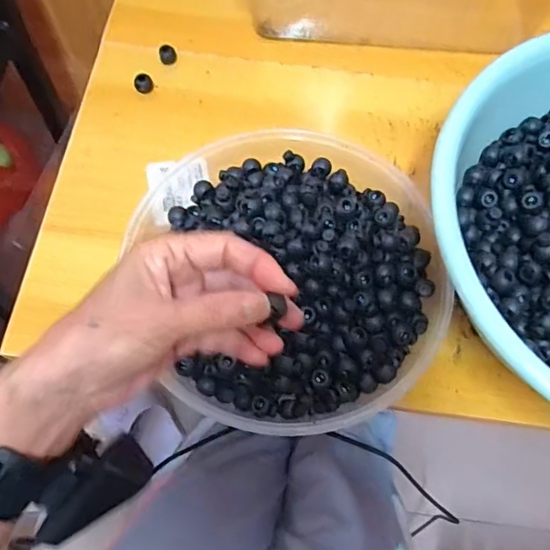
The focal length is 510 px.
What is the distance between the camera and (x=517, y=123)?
0.406 meters

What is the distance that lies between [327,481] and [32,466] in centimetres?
32.9

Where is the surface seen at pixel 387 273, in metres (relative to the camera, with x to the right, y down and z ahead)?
(0.079, 0.000, 0.361)

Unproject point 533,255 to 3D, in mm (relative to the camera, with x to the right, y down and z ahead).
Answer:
(177, -13, 351)

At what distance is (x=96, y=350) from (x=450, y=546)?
2.533ft

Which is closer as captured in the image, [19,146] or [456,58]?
[456,58]

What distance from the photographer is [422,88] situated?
0.477 meters

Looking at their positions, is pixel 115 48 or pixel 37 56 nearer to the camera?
pixel 115 48

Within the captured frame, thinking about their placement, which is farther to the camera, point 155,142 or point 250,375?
point 155,142

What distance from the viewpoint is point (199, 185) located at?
0.402m

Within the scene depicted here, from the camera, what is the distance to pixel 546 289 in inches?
13.33

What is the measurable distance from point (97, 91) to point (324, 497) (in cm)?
43.1

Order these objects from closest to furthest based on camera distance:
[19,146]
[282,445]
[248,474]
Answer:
1. [248,474]
2. [282,445]
3. [19,146]

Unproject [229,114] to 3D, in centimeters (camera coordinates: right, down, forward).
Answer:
(-4.0, -14.2, 47.2)

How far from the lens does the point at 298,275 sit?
35.8 cm

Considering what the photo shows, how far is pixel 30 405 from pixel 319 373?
0.177 m

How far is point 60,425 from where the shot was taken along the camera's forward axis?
245mm

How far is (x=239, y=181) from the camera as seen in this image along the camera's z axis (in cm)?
40.1

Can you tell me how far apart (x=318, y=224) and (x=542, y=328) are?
0.162 metres

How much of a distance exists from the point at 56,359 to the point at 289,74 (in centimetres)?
35.8

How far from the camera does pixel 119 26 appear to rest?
0.498m

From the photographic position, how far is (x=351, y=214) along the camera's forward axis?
1.219 feet

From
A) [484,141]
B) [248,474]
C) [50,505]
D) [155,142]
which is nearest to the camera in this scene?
[50,505]
